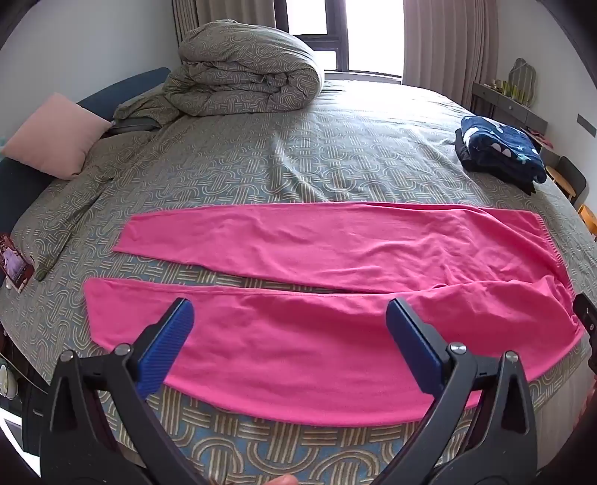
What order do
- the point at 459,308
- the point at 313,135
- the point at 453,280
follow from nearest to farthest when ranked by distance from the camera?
the point at 459,308 → the point at 453,280 → the point at 313,135

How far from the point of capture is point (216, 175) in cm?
46.9

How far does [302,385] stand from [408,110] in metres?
0.974

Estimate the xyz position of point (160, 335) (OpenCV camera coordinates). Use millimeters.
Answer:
(-54, 41, 78)

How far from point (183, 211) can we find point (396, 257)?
358mm

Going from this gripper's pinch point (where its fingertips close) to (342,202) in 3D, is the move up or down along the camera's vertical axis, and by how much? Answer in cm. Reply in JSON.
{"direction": "up", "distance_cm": 9.0}

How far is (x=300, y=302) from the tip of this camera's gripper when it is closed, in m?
0.110

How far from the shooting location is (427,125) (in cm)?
61.5

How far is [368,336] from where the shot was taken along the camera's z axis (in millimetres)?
204

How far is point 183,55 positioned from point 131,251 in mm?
841

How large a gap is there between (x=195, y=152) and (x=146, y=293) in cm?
43.8

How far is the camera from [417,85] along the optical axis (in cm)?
171.5

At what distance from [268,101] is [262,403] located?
850 mm

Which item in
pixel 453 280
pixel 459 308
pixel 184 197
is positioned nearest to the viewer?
pixel 459 308

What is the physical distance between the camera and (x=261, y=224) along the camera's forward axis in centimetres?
34.6

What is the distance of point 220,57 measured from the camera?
0.632 meters

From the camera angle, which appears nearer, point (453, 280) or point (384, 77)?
point (453, 280)

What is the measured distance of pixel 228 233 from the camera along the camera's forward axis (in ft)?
1.097

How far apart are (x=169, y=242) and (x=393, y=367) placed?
353 millimetres

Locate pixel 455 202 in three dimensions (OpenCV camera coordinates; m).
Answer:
(0.311, -0.064, 0.346)

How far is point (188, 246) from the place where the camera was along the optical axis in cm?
32.4

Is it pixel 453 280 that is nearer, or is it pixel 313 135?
pixel 453 280

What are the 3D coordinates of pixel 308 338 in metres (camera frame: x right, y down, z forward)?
(0.018, 0.102, 0.213)

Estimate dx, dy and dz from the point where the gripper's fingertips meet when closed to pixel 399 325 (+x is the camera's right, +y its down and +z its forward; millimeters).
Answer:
(54, 9, -33)

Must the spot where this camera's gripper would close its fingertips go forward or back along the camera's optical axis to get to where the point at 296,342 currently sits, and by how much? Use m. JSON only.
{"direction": "forward", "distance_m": 0.081}

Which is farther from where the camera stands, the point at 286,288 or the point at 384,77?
the point at 384,77

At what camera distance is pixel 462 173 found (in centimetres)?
39.5
